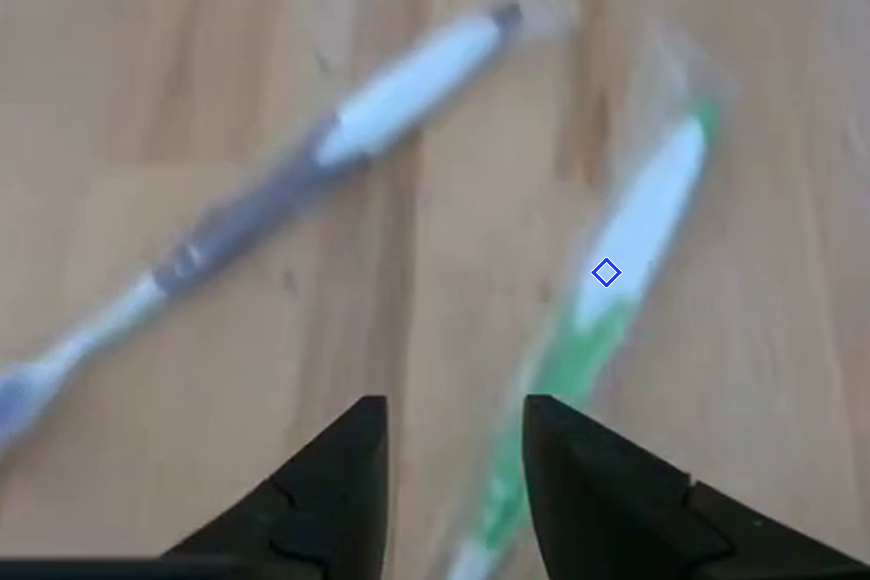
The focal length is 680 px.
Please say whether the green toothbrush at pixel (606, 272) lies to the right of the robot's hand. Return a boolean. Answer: True
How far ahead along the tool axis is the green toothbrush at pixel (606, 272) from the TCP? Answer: About 51 millimetres
